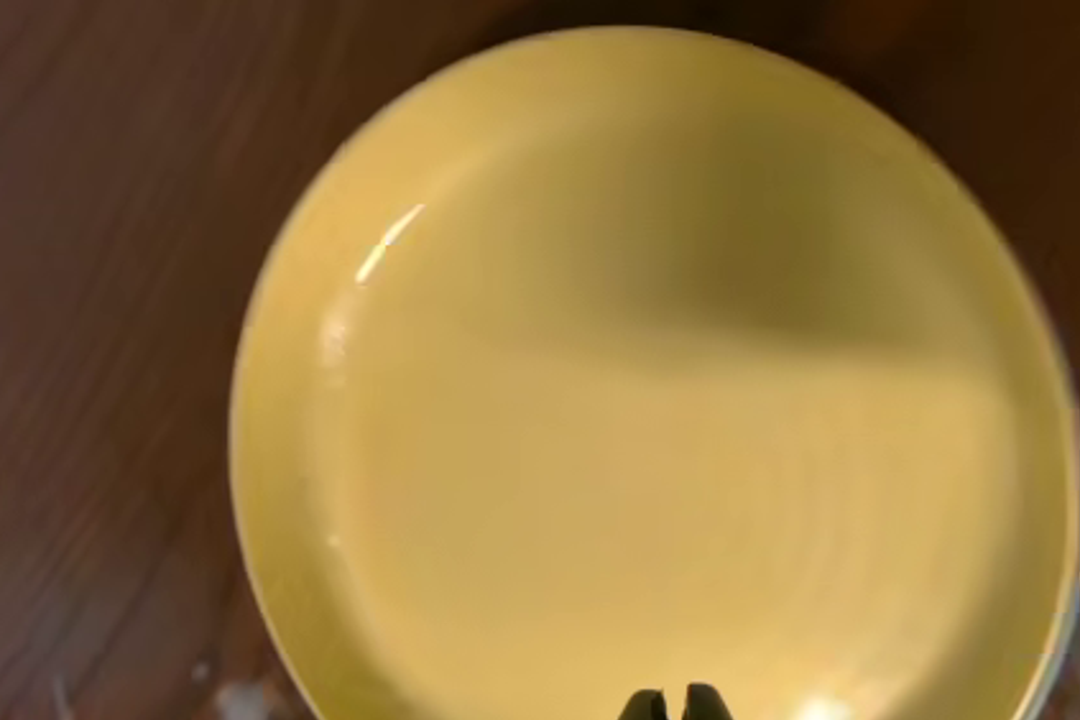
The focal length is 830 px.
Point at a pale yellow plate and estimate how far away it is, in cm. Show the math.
Pixel: (657, 435)
Edge pixels: (232, 446), (1077, 459)
Apparent size = √((1077 - 232)² + (459 - 446)²) = 845 px
Actual size ≈ 19.2 cm
Distance from the camera = focal length · actual size / apparent size = 830 · 19.2 / 845 = 18.9 cm
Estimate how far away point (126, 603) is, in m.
0.26
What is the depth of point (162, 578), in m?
0.26
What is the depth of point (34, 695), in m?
0.28
